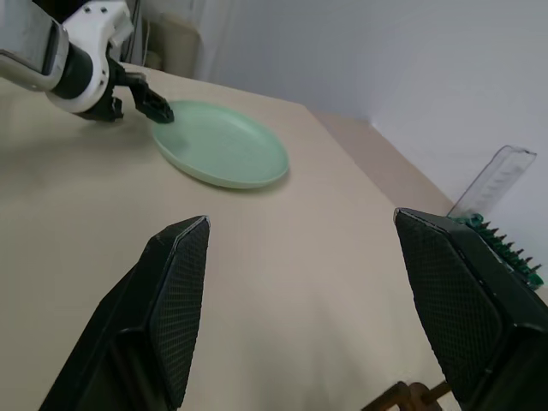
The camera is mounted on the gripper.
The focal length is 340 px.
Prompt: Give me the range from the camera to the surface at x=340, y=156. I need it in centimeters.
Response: about 60.6 cm

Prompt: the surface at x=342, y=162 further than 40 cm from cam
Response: yes

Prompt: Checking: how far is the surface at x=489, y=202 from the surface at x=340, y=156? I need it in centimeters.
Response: about 26.9 cm

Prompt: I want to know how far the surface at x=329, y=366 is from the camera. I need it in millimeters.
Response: about 269 mm

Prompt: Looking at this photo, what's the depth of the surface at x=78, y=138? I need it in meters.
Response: about 0.369 m

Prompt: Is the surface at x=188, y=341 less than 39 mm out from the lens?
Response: no

